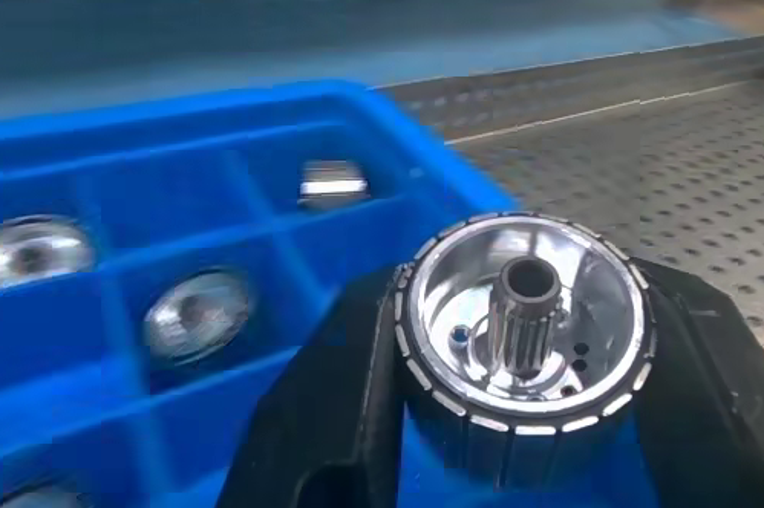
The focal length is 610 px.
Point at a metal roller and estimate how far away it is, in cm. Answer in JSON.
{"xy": [527, 329], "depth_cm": 7.8}
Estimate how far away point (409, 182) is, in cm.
22.4
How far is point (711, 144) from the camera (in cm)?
39.4
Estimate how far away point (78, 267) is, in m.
0.191
